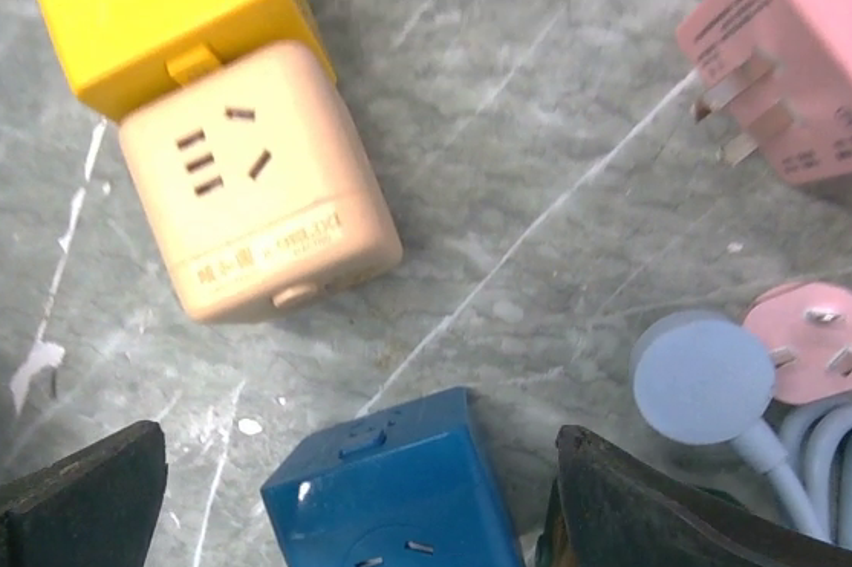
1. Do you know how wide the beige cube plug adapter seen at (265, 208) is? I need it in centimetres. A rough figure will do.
Just about 6 cm.
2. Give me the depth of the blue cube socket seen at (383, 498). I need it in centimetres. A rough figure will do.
Close to 17 cm.
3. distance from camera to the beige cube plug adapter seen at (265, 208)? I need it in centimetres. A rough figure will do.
16 cm, roughly.
